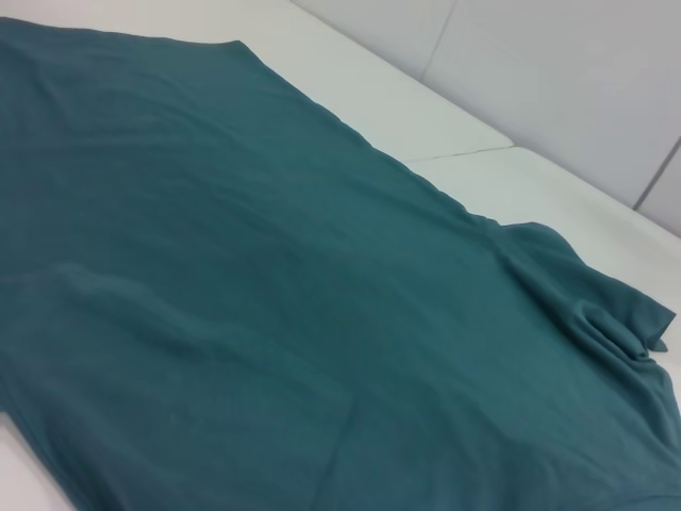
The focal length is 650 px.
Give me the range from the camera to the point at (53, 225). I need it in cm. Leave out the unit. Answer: 42
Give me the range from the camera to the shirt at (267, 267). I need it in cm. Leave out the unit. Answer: 46
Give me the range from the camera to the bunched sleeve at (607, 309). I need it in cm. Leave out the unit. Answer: 57
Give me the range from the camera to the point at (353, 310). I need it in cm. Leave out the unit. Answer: 45
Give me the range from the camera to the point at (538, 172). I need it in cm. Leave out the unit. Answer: 85
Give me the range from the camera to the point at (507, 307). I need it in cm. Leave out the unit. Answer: 53
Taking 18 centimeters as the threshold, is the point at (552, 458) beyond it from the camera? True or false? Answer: true
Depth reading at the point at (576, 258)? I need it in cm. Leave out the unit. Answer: 62
